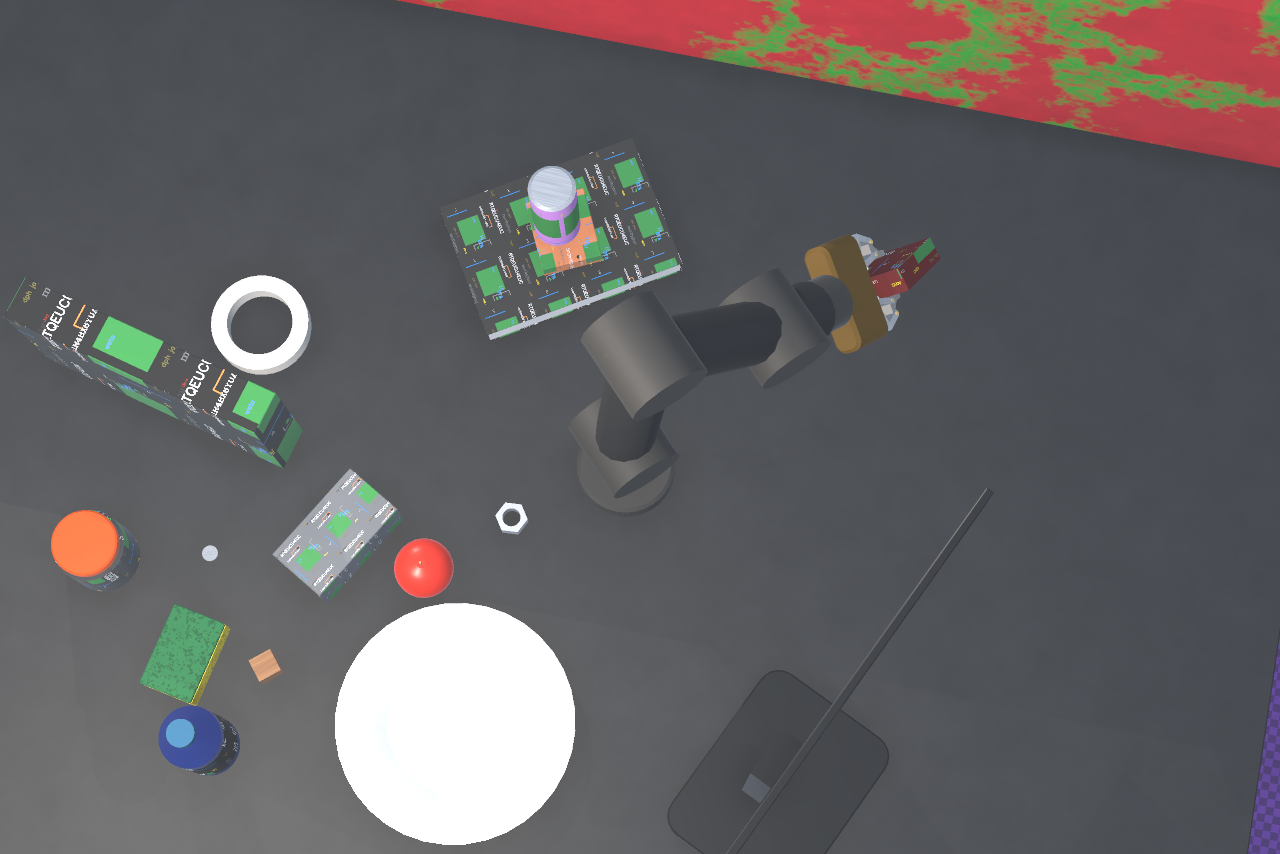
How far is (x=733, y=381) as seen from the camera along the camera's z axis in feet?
8.639

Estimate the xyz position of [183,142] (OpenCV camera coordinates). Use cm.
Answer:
(-54.2, -33.8, 270.4)

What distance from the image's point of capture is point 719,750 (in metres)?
2.532

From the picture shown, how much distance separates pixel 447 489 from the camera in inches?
102.74

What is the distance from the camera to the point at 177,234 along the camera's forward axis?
267.9cm

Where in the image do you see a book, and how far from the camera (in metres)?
[513, 256], 2.636 metres

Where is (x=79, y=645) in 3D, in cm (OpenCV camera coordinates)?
(-63.3, 24.7, 257.5)

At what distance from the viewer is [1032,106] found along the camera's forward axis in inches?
104.52

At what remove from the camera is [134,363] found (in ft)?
8.044

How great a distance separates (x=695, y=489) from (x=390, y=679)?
406mm

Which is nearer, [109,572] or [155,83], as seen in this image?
[109,572]

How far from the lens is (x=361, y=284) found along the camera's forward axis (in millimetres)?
2664

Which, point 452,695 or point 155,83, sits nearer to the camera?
point 452,695

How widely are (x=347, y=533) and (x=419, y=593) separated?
0.104 m

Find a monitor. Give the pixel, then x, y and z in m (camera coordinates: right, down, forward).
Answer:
(819,778), at (0.199, 0.389, 2.524)

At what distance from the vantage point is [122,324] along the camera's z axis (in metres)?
2.461

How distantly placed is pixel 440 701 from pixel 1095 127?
101.3 centimetres

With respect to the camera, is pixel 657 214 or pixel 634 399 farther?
pixel 657 214

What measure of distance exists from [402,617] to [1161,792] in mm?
867
